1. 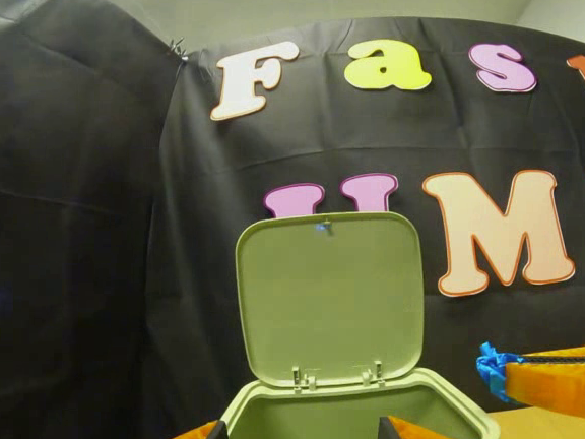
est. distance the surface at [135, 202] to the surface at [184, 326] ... 39 cm.
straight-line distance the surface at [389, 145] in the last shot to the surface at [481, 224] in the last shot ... 29 cm.
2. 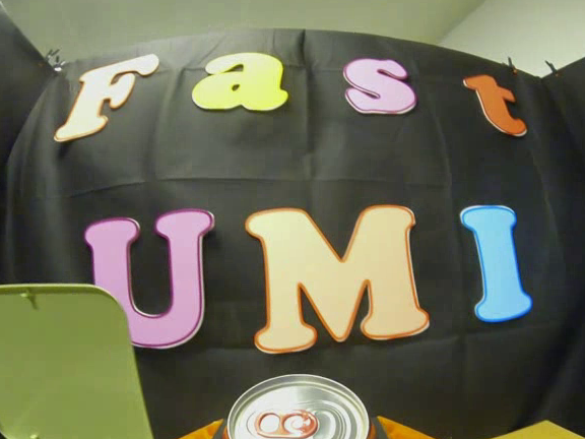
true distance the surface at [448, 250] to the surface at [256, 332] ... 43 cm.
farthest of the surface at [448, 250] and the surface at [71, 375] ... The surface at [448, 250].
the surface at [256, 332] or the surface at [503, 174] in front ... The surface at [256, 332].
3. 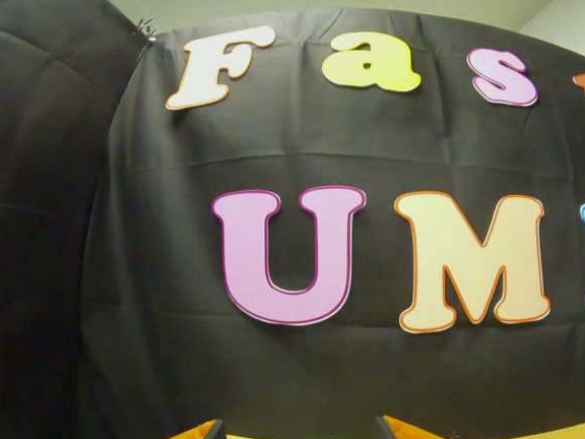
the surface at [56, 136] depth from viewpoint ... 54 cm.
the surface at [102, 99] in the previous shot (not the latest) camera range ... 70 cm.
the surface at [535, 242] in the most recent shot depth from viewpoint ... 53 cm.
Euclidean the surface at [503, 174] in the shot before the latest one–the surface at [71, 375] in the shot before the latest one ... 90 cm.
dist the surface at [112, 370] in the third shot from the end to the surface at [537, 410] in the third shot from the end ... 98 cm.
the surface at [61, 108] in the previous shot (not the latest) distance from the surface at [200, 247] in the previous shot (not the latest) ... 66 cm.
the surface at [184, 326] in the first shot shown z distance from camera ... 77 cm.
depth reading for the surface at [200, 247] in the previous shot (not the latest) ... 59 cm.
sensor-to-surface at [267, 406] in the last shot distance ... 60 cm.
